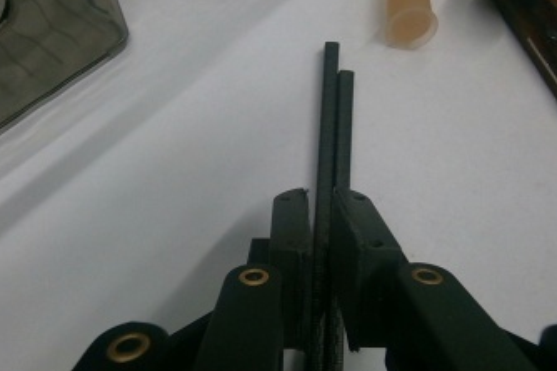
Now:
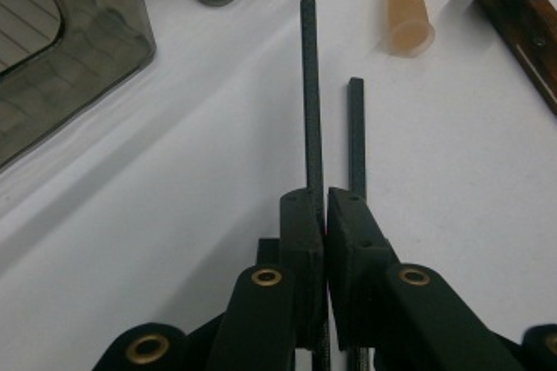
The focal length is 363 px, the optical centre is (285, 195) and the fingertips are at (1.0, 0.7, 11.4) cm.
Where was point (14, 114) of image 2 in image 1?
out of view
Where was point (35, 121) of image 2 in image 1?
out of view
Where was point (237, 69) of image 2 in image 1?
[219, 59]
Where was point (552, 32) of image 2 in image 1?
out of view
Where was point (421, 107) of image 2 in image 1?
[420, 105]
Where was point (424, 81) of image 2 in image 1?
[425, 76]
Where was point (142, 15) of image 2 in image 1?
out of view
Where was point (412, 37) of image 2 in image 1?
[413, 27]
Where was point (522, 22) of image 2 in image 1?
[535, 13]
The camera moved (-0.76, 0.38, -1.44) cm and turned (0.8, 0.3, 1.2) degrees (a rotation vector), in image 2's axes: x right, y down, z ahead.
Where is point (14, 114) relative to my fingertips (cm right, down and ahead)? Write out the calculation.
In image 1: out of view, so can't triangulate
Depth by eye ~ 12.1 cm
Right of the camera = (x - centre x) * depth / focal length = (14 - 285) * 12.1 / 363 = -9.0 cm
Down from the camera = (y - centre y) * depth / focal length = (114 - 195) * 12.1 / 363 = -2.7 cm
Offset = (right, down, depth) - fingertips = (-9.0, -2.7, 12.1) - (1.0, 0.7, 11.4) = (-10.0, -3.4, 0.7) cm
If I closed now, would that point be between the fingertips? no
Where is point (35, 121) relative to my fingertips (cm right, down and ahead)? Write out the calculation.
In image 1: out of view, so can't triangulate
Depth by eye ~ 13.0 cm
Right of the camera = (x - centre x) * depth / focal length = (35 - 285) * 13.0 / 363 = -9.0 cm
Down from the camera = (y - centre y) * depth / focal length = (121 - 195) * 13.0 / 363 = -2.7 cm
Offset = (right, down, depth) - fingertips = (-9.0, -2.7, 13.0) - (1.0, 0.7, 11.4) = (-10.0, -3.4, 1.6) cm
If I closed now, would that point be between the fingertips? no
